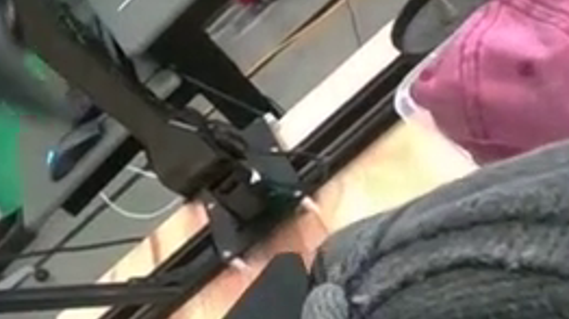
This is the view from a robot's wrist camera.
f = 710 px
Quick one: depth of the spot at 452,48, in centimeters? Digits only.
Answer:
45.2
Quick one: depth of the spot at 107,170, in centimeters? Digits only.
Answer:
121.6
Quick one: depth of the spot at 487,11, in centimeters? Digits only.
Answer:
46.5
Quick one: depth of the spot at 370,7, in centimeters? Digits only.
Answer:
297.6
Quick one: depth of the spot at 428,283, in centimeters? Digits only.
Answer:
7.4
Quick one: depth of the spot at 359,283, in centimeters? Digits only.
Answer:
8.0
